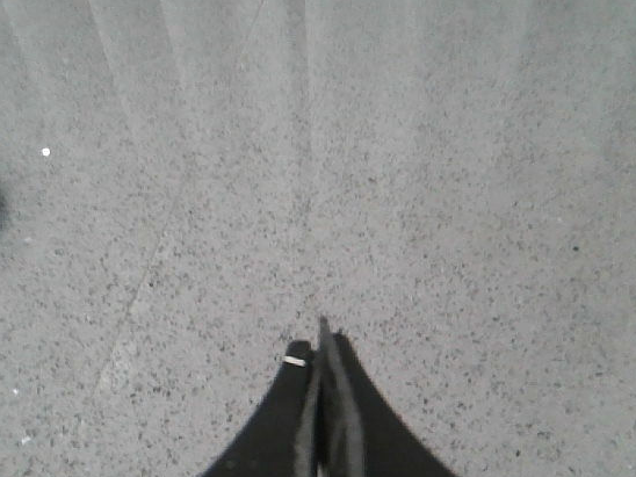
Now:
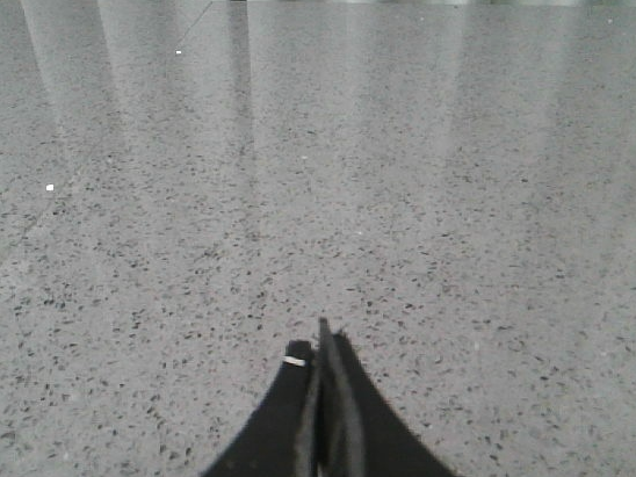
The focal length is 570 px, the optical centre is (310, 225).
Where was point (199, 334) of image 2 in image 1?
hidden
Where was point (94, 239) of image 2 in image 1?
[187, 317]
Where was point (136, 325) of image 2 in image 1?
[229, 418]
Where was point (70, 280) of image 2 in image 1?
[171, 365]
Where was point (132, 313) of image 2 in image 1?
[225, 404]
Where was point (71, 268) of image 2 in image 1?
[171, 351]
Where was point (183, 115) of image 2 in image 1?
[252, 156]
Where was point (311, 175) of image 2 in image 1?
[372, 238]
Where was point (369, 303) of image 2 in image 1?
[425, 400]
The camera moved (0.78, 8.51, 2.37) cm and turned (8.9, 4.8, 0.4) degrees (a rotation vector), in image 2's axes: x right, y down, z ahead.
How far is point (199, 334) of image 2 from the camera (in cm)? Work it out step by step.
Match in image 1: hidden, so can't triangulate
Depth ~ 20.2 cm
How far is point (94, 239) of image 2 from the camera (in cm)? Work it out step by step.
Match in image 1: (187, 317)
Lens distortion: small
Without the rotation = (187, 317) rotated by (-8.9, -4.8, -0.4) degrees = (131, 415)
Disparity in y = 415 - 239 = 176 px
Pixels from centre = 415 - 225 = 190 px
Depth = (focal length * move down - pixels from centre * move ahead) / disparity = (570 * 8.51 - 190 * 2.37) / 176 = (4850.7 - 450.3) / 176 = 4400.4 / 176 = 25.0 cm
